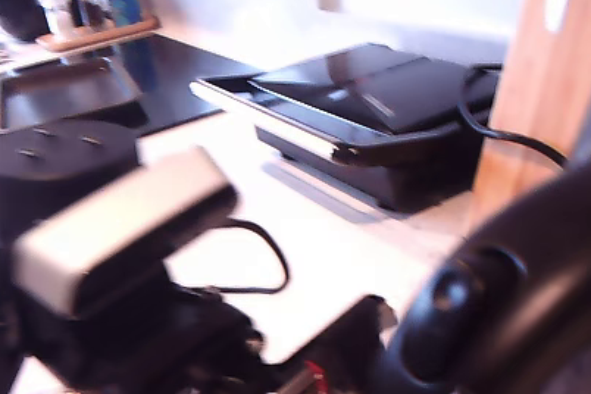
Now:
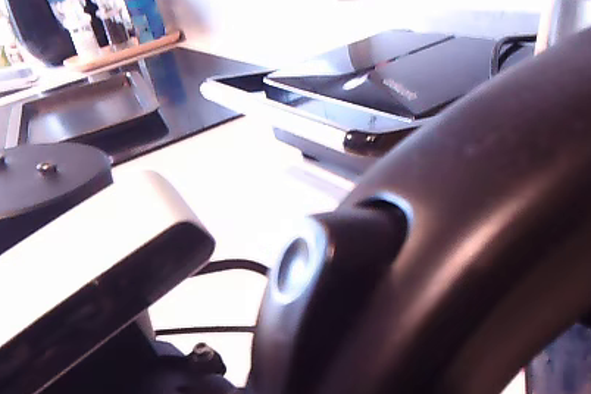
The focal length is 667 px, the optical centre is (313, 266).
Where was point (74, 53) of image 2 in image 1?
[47, 31]
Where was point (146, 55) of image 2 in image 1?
[120, 39]
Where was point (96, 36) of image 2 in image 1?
[72, 16]
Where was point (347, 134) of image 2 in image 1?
[335, 146]
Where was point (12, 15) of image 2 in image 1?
out of view
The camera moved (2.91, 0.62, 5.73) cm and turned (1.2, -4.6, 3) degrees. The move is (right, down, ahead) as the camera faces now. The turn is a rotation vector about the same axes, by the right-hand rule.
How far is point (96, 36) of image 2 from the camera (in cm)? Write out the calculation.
Match in image 1: (72, 16)
Lens distortion: small
Corrected for the turn = (72, 16) rotated by (-1.2, 4.6, -3) degrees = (121, 49)
Parallax in x = 121 - 96 = 25 px
Pixels from centre = 121 - 313 = -192 px
Depth = (focal length * move right - pixels from centre * move ahead) / parallax = (667 * 2.91 - (-192) * 5.73) / 25 = (1940.97 - (-1100.16)) / 25 = 3041.13 / 25 = 121.6 cm
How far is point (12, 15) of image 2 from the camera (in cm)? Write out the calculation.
Match in image 1: out of view, so can't triangulate
Estimated depth: about 125.8 cm
